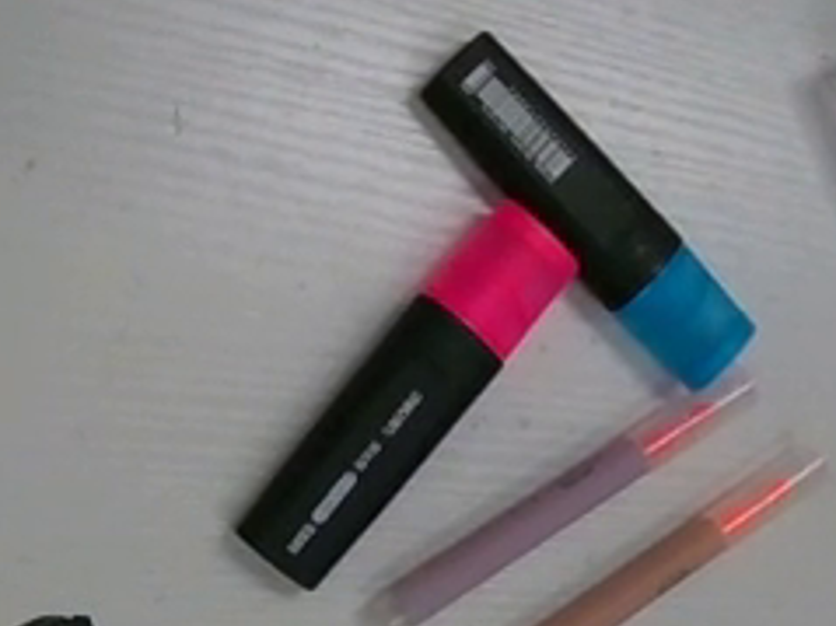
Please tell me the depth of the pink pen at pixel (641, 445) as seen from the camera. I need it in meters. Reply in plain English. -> The z-distance from the camera to the pink pen at pixel (641, 445) is 0.361 m.
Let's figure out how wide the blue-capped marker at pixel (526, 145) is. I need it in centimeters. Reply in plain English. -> The blue-capped marker at pixel (526, 145) measures 2.2 cm across.
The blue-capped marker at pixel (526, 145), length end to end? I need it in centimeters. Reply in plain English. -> The maximum extent of the blue-capped marker at pixel (526, 145) is roughly 10.4 cm.
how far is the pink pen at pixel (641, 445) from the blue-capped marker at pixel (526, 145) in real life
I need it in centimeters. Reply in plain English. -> The actual distance between the blue-capped marker at pixel (526, 145) and the pink pen at pixel (641, 445) is close to 8.3 cm.
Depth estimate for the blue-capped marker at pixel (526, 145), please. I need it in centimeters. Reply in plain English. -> The depth of the blue-capped marker at pixel (526, 145) is 33.6 cm.
